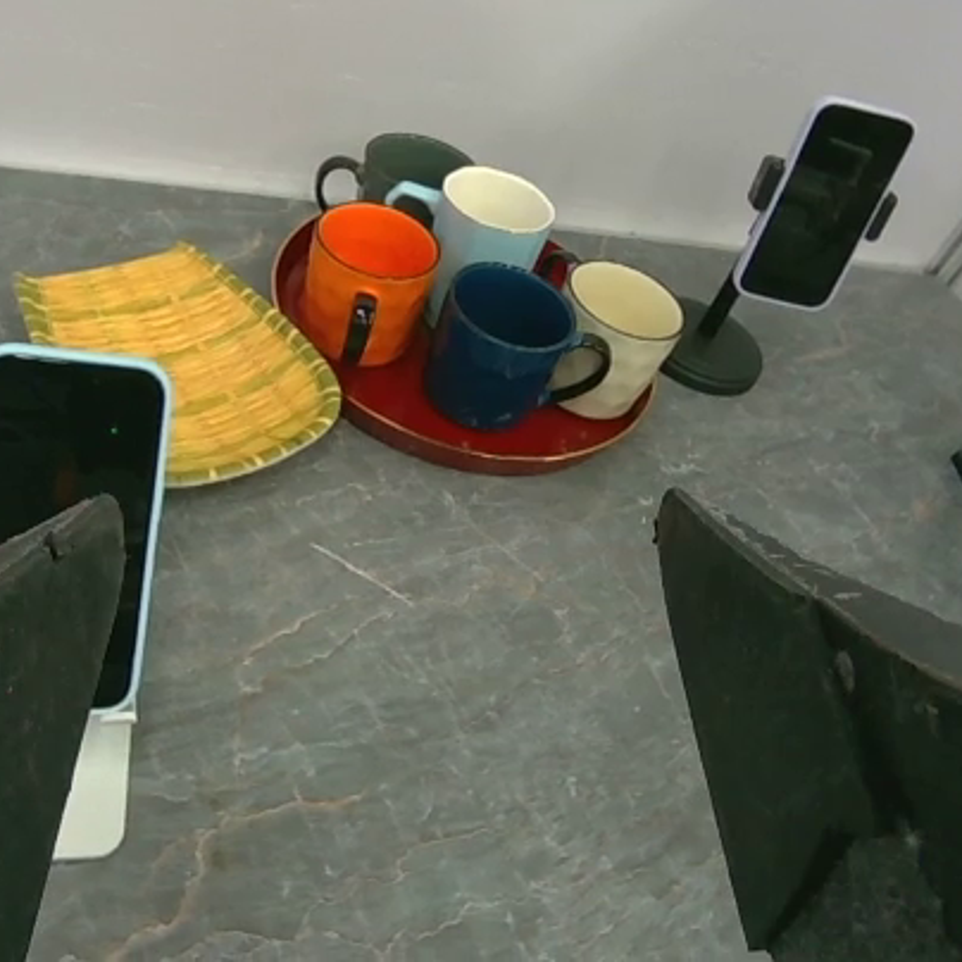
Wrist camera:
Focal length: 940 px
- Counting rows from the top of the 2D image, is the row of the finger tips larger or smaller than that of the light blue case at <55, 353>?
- The row number is larger for the finger tips.
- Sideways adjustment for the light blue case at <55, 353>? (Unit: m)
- Something like 0.130 m left.
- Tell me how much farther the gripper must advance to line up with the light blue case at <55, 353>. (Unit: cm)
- Something like 16.0 cm.
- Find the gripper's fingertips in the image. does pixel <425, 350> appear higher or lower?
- In the image, pixel <425, 350> appears higher than the gripper's fingertips.
